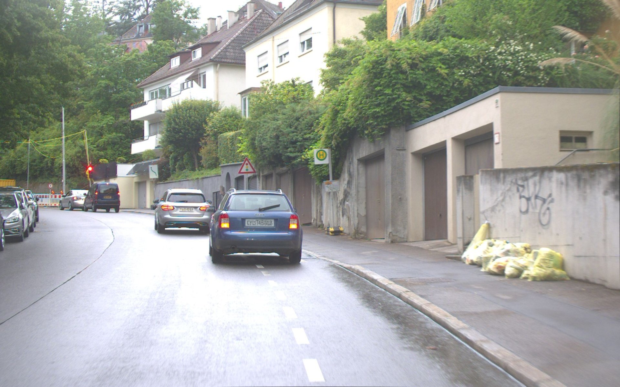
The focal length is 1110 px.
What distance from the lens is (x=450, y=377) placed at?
8.51 m

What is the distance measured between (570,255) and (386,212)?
50.3 feet

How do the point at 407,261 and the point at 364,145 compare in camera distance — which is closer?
the point at 407,261

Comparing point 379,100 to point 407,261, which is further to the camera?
point 379,100

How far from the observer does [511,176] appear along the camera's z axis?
18.2m

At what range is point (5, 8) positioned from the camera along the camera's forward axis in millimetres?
23959

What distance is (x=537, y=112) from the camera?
21.2 m

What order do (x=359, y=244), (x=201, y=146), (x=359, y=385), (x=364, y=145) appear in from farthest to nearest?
(x=201, y=146) > (x=364, y=145) > (x=359, y=244) > (x=359, y=385)

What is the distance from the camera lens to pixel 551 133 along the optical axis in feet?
69.9

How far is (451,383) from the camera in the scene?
27.3 feet

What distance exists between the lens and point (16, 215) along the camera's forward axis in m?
31.6

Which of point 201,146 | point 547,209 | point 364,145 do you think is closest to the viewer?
point 547,209

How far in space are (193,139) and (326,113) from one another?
32.6m

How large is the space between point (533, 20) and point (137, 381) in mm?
21492

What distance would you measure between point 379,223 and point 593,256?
1723 cm

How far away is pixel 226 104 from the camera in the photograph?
6897 centimetres

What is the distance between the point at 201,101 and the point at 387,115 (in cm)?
4185

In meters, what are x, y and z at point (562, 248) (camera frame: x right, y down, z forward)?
(3.58, 0.82, 15.58)

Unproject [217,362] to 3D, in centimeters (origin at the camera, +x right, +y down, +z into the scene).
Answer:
(-76, 144, 926)

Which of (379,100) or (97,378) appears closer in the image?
(97,378)

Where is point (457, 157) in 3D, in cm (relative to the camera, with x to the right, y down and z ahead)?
(330, -71, 2447)

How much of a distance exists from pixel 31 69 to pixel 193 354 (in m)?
27.8

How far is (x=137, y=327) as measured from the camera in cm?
1135
